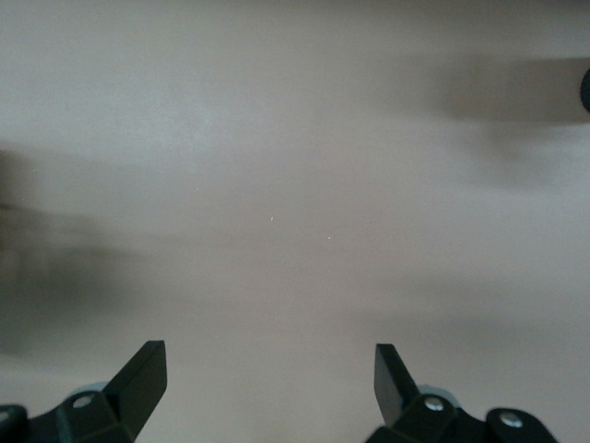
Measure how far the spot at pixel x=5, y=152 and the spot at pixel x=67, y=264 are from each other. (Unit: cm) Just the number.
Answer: 21.2
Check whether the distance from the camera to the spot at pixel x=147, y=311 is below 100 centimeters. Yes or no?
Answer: yes
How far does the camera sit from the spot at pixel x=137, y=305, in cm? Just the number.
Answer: 61.3
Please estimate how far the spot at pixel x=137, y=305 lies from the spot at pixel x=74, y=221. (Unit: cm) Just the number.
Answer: 17.9
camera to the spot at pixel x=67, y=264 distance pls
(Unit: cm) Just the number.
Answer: 61.2
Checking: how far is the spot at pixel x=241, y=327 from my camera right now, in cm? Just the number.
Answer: 60.7
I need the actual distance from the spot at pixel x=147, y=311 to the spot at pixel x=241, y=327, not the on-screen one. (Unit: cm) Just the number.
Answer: 16.6
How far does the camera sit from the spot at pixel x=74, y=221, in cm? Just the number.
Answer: 60.3
